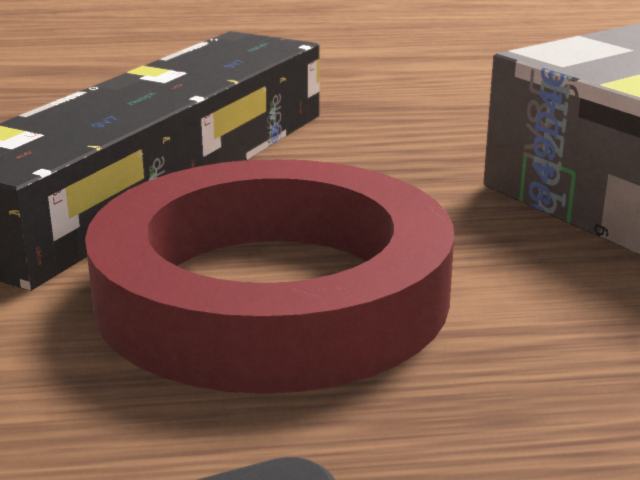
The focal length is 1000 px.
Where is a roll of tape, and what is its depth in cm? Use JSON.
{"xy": [274, 317], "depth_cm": 25.8}
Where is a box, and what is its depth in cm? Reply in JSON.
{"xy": [142, 139], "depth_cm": 35.4}
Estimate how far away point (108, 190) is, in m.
0.343
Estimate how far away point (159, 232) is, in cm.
32.0
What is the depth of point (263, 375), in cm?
26.5
